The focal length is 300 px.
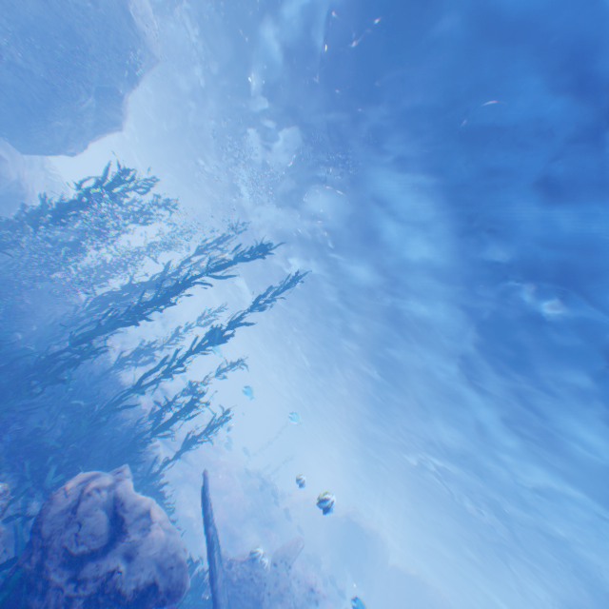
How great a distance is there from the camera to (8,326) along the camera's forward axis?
345 inches

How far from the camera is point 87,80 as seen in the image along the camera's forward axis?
443 inches

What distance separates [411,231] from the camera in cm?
1132

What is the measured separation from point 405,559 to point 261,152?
5544 cm

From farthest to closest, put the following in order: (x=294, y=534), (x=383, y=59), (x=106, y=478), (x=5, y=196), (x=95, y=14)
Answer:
(x=294, y=534) → (x=5, y=196) → (x=95, y=14) → (x=383, y=59) → (x=106, y=478)

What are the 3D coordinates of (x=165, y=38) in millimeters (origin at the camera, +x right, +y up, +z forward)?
(-7869, 15012, 17188)

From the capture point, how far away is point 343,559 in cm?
2656

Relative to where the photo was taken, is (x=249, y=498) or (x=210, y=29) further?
(x=249, y=498)

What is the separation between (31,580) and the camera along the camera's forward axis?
4594 mm

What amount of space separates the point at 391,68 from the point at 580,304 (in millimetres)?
8411

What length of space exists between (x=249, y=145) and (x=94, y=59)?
7.12m

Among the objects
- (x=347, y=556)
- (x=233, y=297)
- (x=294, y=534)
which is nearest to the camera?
(x=294, y=534)

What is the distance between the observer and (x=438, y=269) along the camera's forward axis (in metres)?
11.3

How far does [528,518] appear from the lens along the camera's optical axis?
1549 cm

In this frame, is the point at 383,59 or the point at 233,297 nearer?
the point at 383,59

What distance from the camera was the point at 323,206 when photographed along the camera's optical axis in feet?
47.6

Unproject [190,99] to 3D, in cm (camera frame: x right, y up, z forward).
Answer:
(-700, 1262, 1873)

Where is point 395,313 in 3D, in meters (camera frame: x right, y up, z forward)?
(4.40, -0.44, 14.74)

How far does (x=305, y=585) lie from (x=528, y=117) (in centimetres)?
2656

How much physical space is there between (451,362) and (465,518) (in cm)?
1520

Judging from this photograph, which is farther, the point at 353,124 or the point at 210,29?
the point at 210,29

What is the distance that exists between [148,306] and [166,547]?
17.8 feet

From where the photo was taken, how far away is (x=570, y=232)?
24.9ft
